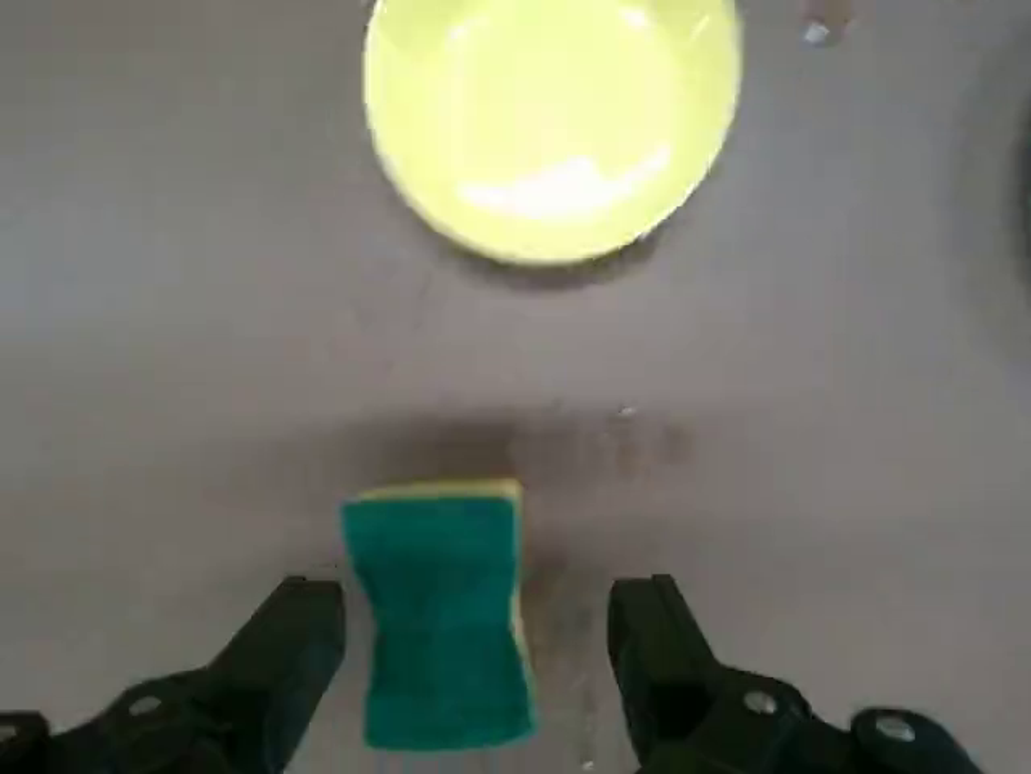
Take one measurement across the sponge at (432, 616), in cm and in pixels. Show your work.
Real span ≈ 5.6 cm
Edge pixels: (375, 620), (519, 611)
Apparent span = √((519 − 375)² + (620 − 611)²) = 144 px
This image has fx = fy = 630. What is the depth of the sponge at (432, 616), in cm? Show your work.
Distance = focal length × real span ÷ apparent span = 630 × 5.6 ÷ 144 = 24.5 cm
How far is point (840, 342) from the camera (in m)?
0.25
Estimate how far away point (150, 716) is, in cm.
8.7
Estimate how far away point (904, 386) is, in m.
0.25
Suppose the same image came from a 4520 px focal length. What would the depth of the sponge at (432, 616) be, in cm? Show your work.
Distance = focal length × real span ÷ apparent span = 4520 × 5.6 ÷ 144 = 175.8 cm
